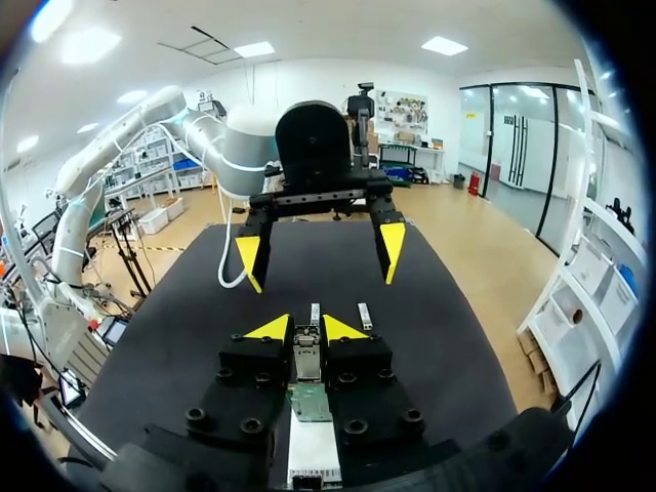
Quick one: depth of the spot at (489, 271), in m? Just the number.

1.46

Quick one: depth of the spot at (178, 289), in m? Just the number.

0.40

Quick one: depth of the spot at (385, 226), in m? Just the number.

0.15

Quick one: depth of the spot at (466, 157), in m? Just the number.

3.66

